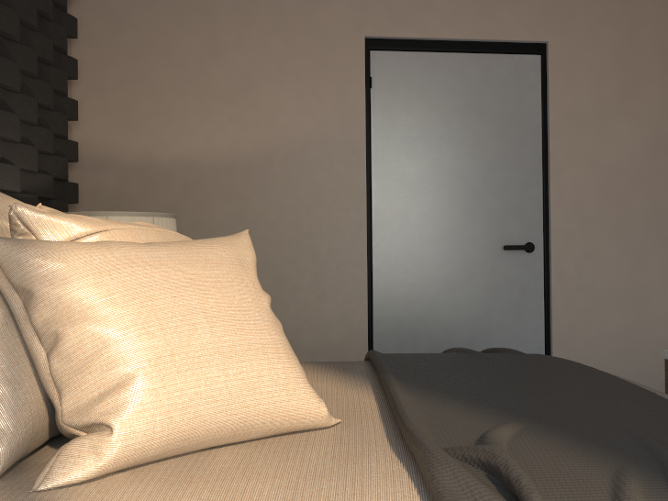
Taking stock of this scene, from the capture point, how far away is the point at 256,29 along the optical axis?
4.30 meters

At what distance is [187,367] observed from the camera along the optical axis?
51.6 inches

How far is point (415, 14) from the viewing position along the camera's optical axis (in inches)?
169

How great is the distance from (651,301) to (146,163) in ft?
9.11

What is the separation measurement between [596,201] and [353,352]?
1.55 m

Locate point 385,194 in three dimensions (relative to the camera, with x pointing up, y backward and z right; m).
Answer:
(0.30, -4.34, 0.28)

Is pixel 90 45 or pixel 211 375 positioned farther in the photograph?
pixel 90 45

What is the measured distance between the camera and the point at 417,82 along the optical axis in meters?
4.34

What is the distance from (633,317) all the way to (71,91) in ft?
10.4

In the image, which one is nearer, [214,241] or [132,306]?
[132,306]

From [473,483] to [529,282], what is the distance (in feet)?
11.0

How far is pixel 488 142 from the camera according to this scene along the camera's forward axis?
14.2ft

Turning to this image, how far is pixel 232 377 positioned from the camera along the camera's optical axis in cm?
135

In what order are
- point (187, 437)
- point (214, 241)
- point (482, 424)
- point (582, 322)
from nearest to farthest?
point (187, 437), point (482, 424), point (214, 241), point (582, 322)

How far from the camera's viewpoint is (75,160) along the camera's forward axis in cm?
411

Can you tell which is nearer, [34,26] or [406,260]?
[34,26]

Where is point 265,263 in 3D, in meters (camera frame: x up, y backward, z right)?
(-0.07, -4.29, -0.34)

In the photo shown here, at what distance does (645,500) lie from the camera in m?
1.05

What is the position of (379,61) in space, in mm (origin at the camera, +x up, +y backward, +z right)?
(1013, -4346, 246)

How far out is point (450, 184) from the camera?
434 cm

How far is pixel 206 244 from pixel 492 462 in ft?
2.27

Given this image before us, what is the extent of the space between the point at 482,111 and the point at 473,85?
0.15m

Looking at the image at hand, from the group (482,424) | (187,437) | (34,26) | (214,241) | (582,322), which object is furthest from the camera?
(582,322)
